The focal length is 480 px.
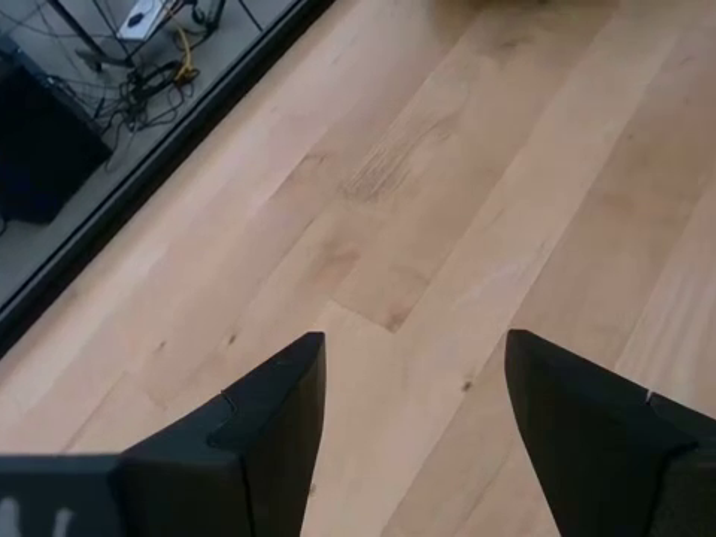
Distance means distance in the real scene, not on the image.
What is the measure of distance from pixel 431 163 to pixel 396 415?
0.519 feet

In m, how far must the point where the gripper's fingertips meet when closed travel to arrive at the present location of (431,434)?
0.117

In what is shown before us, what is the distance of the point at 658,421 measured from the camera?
0.063 meters

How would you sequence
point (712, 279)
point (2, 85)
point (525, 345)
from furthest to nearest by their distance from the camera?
point (2, 85), point (712, 279), point (525, 345)

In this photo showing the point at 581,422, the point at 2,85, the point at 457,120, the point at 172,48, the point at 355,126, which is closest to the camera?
the point at 581,422

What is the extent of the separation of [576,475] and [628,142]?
23.5cm

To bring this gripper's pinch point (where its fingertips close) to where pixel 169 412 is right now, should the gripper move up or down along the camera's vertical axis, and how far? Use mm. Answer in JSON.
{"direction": "down", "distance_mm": 61}

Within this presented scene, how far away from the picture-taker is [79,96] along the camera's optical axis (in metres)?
2.706

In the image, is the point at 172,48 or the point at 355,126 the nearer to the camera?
the point at 355,126

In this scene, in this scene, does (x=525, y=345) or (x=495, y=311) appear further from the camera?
(x=495, y=311)

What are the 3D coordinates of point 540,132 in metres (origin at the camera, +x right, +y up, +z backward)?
(0.108, 0.081, -0.284)

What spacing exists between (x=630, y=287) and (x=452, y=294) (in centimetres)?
8.1

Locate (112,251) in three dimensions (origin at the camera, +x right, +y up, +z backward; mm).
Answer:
(-191, 13, -378)

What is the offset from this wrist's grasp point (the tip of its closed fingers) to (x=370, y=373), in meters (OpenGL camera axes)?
(-0.006, -0.032, -0.130)

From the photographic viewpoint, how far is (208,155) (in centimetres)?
40.1

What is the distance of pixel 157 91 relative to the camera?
8.871 feet

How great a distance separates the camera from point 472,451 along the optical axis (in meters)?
0.202

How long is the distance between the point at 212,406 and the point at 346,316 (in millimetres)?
193

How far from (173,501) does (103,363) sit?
0.312 meters

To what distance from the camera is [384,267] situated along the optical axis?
27.1cm

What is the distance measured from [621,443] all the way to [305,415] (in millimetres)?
49

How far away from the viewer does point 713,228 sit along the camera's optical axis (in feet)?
0.702

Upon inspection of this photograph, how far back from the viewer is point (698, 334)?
193 mm

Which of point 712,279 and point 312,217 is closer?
point 712,279

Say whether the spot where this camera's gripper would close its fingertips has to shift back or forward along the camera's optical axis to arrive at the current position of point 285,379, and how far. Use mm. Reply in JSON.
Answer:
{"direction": "back", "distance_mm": 30}

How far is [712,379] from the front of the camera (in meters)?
0.183

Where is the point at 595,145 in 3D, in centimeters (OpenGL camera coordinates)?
(13.1, 6.8, -26.3)
